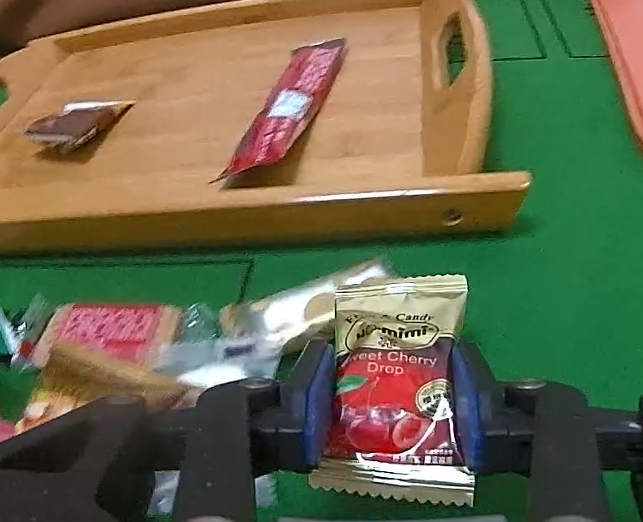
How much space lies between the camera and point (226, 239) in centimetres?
27.2

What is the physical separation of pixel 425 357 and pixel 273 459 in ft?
0.175

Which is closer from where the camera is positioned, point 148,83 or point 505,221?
point 505,221

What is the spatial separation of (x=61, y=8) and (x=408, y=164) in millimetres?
429

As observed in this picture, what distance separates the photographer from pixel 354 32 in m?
0.404

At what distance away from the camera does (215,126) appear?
0.342 m

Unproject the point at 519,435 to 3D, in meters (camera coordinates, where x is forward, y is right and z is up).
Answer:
(0.092, 0.030, -0.028)

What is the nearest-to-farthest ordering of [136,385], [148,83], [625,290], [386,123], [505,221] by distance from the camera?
[136,385] → [625,290] → [505,221] → [386,123] → [148,83]

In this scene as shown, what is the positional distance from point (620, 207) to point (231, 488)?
0.236m

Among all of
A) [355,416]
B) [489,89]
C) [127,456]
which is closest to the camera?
[127,456]

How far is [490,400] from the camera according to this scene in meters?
0.102

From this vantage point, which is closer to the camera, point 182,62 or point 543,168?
point 543,168

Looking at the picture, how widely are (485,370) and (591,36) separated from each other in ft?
1.139

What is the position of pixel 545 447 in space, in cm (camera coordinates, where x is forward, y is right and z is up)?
(7.7, 2.9, -2.5)

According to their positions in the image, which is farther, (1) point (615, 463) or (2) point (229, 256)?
(2) point (229, 256)

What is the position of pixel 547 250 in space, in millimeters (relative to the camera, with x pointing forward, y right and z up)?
(242, 92, 4)

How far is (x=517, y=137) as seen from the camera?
0.993 ft

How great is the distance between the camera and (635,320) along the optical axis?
0.208 meters

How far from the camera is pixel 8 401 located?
23.3cm

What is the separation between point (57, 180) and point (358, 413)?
27.0 cm

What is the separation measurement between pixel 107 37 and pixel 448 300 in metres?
0.432

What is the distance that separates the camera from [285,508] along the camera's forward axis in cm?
16.7

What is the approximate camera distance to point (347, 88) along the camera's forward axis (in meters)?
0.348
